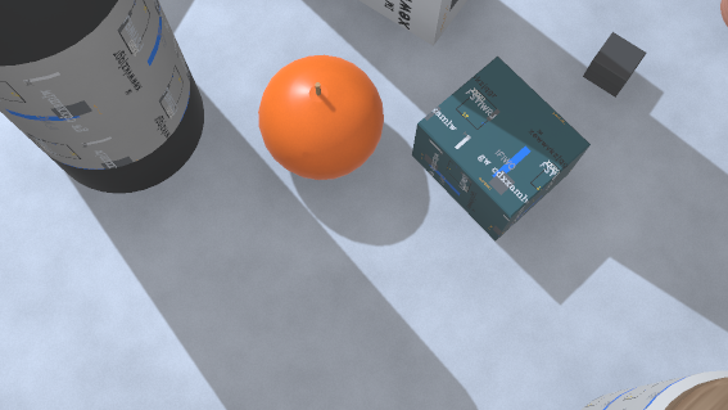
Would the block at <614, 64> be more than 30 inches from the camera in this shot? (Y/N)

N

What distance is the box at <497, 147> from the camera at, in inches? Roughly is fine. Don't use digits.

Sixteen inches

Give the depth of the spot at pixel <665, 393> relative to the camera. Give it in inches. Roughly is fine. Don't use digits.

Twelve inches

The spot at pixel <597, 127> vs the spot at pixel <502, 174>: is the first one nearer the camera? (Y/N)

N

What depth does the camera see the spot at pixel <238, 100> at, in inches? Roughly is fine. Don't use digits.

Eighteen inches

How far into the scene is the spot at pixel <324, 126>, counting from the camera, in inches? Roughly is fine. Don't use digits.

Fifteen inches

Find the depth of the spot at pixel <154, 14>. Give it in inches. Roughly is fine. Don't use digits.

Thirteen inches

